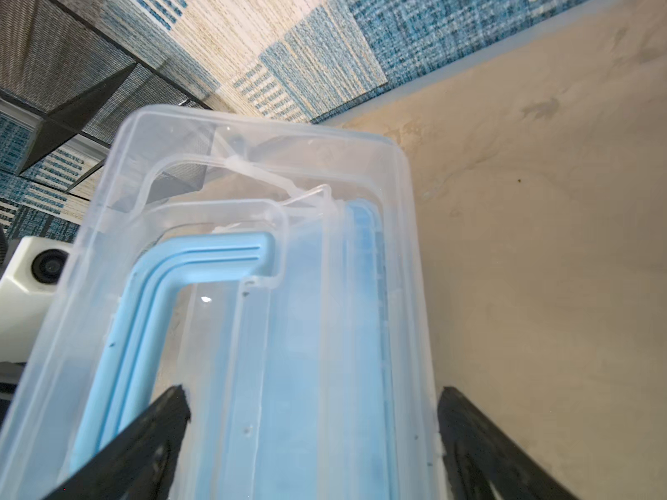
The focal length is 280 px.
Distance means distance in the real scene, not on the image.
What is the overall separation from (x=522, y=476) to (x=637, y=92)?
0.810 ft

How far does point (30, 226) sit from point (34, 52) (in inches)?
12.61

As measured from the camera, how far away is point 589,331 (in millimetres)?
173

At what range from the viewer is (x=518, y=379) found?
7.22 inches

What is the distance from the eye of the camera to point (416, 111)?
0.300 m

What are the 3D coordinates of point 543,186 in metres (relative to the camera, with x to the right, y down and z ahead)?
(0.146, -0.042, 0.210)

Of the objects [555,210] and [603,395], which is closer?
[603,395]

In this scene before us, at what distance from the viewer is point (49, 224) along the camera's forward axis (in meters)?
0.554

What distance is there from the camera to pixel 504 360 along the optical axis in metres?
0.190

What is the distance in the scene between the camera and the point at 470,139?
10.03 inches

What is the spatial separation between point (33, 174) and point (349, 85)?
0.664 m

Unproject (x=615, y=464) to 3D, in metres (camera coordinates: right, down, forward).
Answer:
(0.139, 0.099, 0.152)

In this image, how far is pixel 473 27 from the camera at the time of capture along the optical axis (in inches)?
11.38

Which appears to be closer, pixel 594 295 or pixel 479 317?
pixel 594 295

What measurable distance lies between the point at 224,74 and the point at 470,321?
41.6cm

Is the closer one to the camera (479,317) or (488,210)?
(479,317)

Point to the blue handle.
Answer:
(194, 259)

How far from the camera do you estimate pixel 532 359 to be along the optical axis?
0.600ft
